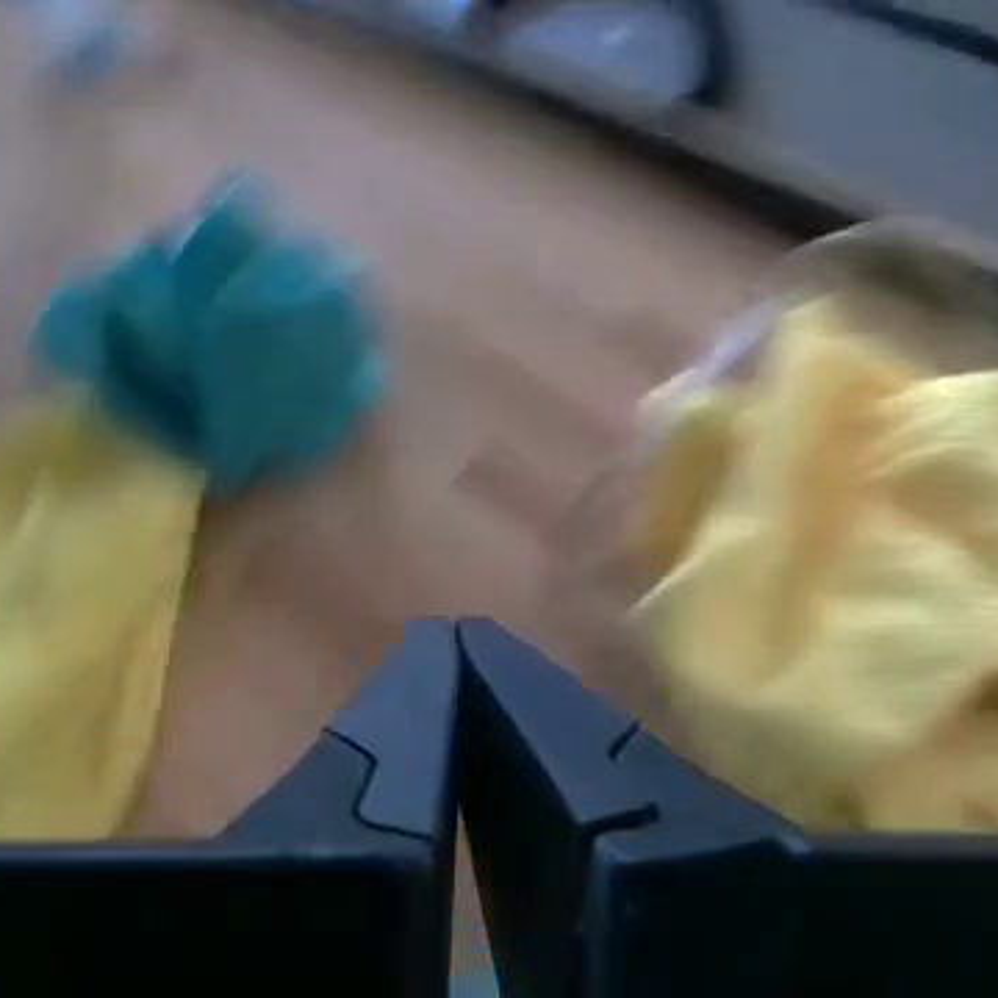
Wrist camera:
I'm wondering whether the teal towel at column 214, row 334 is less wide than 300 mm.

yes

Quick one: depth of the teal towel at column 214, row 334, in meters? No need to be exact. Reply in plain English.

From where the picture was taken, the teal towel at column 214, row 334 is about 0.35 m away.

